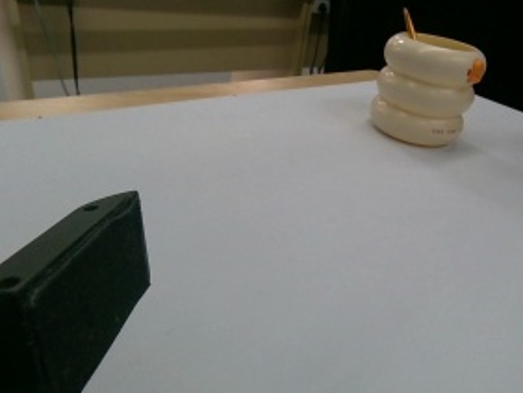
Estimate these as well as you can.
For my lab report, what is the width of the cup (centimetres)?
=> ~9.8 cm
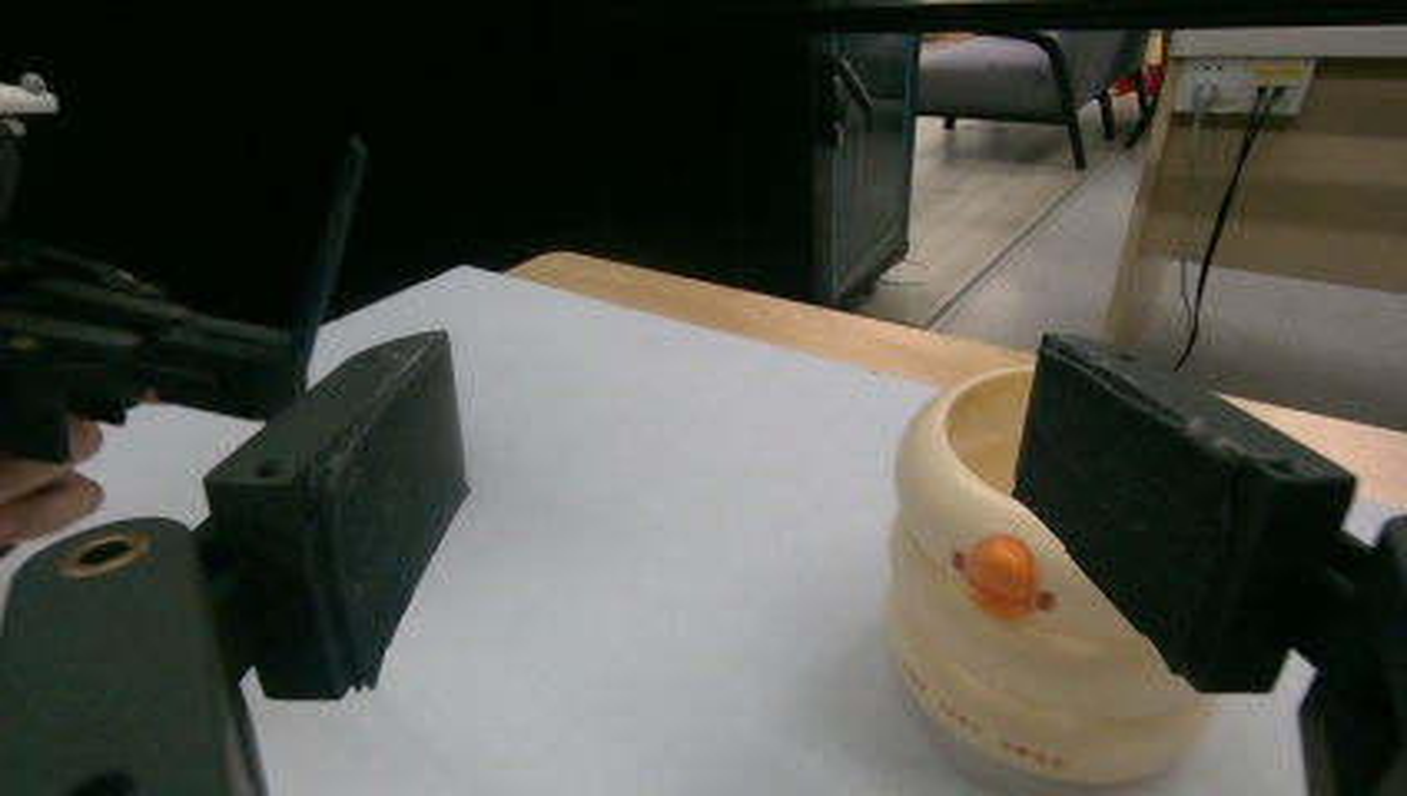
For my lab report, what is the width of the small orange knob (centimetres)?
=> ~1.7 cm
